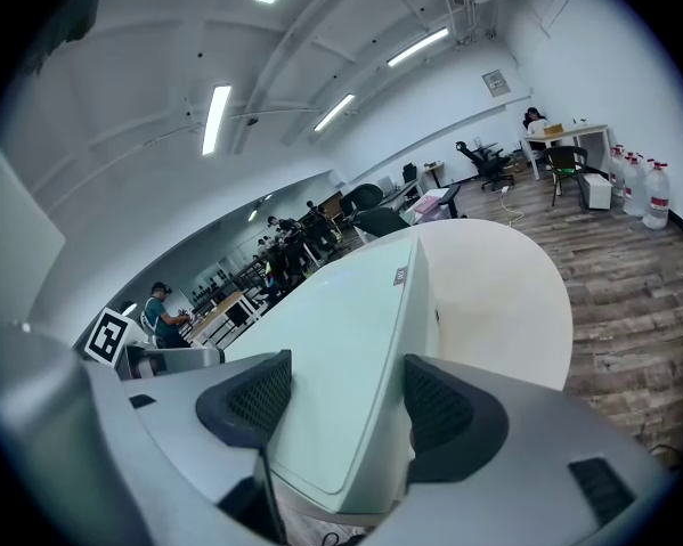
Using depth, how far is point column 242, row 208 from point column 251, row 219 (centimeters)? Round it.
230 cm.
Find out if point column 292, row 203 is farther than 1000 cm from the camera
No.
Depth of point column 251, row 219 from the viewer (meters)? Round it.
5.49 m.
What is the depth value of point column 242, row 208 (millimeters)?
3420 mm.
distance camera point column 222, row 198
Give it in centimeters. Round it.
307 cm.
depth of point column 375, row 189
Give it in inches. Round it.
35 in.
